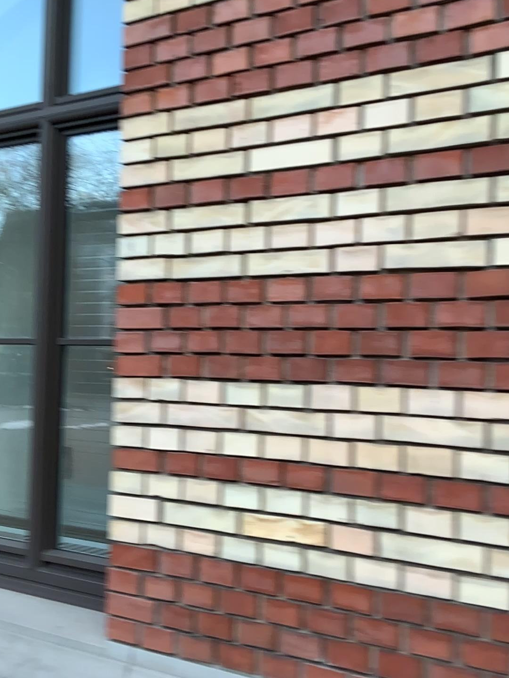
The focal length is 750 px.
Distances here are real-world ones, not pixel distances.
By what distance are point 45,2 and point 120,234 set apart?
128 cm

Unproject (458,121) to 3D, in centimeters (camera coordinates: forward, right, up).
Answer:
(174, 48, 51)

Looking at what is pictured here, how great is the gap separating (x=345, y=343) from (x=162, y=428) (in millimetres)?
612

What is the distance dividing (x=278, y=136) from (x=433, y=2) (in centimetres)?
50

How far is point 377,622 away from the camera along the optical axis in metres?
1.79

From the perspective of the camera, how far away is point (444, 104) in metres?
1.75

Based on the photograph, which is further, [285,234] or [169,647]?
[169,647]

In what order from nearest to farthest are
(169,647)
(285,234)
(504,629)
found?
(504,629)
(285,234)
(169,647)

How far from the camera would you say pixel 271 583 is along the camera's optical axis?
1939 mm

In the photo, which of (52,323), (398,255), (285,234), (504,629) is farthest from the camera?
(52,323)

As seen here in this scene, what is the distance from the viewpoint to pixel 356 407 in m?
1.84

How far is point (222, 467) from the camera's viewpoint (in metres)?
2.03

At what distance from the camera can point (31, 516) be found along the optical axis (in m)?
2.67

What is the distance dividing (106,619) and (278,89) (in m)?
1.59

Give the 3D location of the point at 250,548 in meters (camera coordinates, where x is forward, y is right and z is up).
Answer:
(1.97, -0.01, -0.55)

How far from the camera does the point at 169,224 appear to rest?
215 cm

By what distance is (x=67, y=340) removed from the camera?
2.76m

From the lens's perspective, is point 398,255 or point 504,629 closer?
point 504,629

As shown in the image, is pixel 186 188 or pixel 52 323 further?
pixel 52 323

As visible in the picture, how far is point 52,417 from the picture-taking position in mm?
2684

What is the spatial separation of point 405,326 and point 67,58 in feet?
5.94

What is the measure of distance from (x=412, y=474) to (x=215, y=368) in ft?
2.00

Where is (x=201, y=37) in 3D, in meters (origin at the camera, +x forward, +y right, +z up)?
(2.12, -0.15, 0.85)
